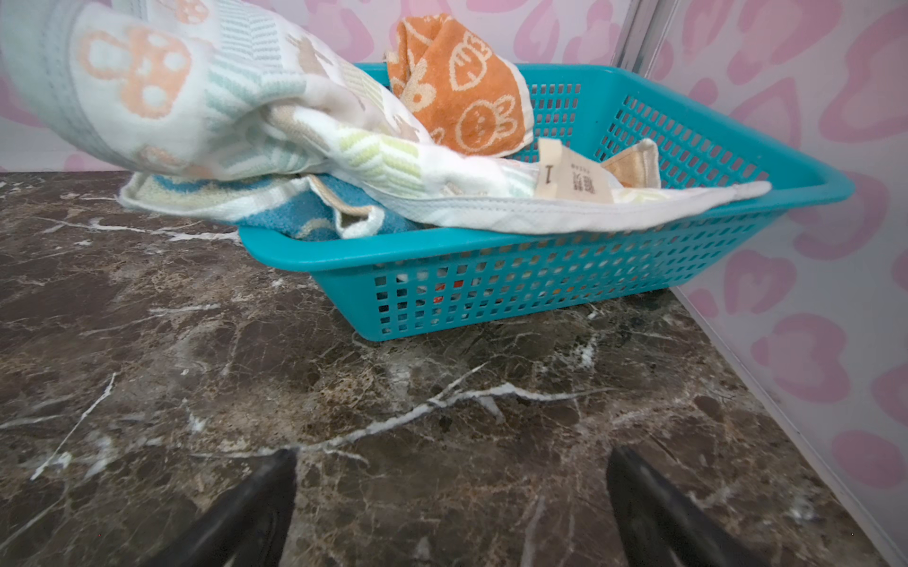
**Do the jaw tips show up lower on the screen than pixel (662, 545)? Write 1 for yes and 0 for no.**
0

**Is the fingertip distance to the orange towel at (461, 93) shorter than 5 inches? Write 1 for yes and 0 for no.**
0

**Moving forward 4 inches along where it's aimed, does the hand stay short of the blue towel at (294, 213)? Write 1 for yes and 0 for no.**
0

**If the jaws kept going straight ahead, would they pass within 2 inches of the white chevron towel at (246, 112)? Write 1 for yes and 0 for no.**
0

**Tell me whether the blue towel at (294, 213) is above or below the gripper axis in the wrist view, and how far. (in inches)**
Up 2.1 inches

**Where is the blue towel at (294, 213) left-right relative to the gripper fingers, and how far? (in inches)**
Left 2.5 inches

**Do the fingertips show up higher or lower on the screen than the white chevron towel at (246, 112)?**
Lower

